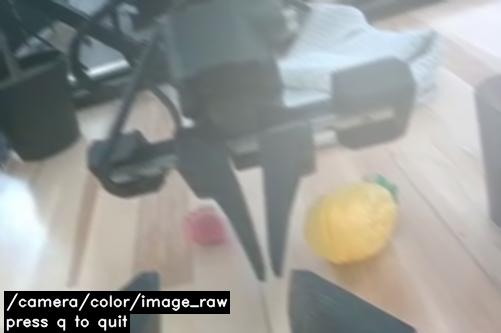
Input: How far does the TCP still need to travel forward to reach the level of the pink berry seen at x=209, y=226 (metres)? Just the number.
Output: 0.233
